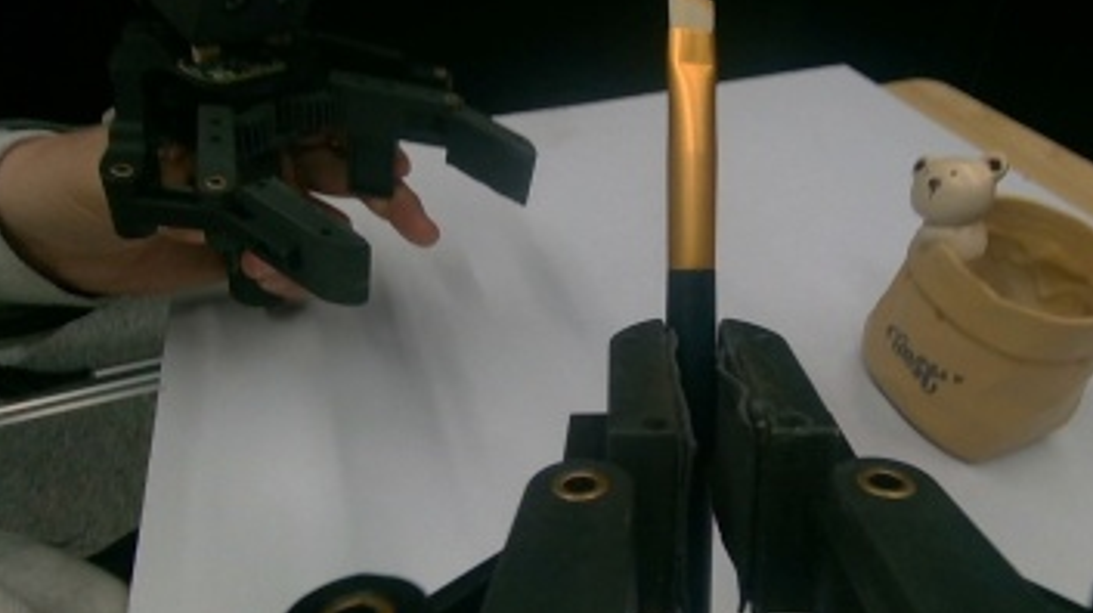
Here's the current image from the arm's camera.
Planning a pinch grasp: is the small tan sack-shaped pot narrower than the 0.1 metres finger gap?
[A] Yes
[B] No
A
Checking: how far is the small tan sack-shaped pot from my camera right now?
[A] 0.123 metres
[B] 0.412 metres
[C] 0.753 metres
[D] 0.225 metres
D
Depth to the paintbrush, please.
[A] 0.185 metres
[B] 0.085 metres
B
